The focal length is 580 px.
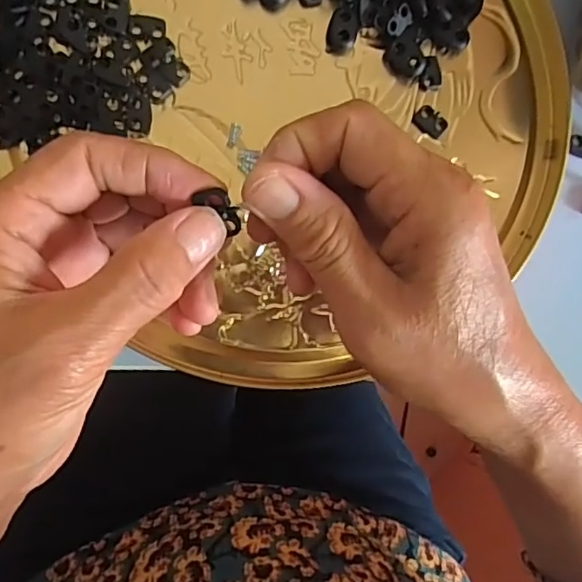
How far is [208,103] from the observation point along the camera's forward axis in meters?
0.296

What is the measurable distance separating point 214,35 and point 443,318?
204 mm

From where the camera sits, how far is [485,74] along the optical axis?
1.051ft

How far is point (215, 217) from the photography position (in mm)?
189

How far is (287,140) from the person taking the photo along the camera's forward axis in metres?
0.185

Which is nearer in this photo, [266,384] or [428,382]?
[428,382]

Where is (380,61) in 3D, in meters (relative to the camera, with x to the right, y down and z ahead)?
(0.048, -0.123, 0.311)

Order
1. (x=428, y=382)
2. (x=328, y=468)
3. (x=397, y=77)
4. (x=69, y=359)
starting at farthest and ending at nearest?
1. (x=328, y=468)
2. (x=397, y=77)
3. (x=428, y=382)
4. (x=69, y=359)

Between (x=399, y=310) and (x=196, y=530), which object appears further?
(x=196, y=530)

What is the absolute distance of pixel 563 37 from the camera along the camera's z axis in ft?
1.066

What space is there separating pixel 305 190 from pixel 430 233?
40 millimetres

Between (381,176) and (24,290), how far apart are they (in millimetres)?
112

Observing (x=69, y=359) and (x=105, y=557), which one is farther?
(x=105, y=557)

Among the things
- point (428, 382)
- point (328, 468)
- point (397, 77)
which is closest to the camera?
point (428, 382)

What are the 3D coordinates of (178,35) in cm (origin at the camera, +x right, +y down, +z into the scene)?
(-5.7, -12.9, 29.4)

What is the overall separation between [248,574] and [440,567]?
6.08 inches

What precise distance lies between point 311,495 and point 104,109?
25.8cm

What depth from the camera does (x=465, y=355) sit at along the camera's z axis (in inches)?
7.19

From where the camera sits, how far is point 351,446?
17.25 inches

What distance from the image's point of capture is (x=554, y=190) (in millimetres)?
314

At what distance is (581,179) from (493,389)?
0.196 m

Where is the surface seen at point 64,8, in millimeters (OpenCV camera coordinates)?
(-111, -139, 284)

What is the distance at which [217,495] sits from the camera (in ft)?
1.155
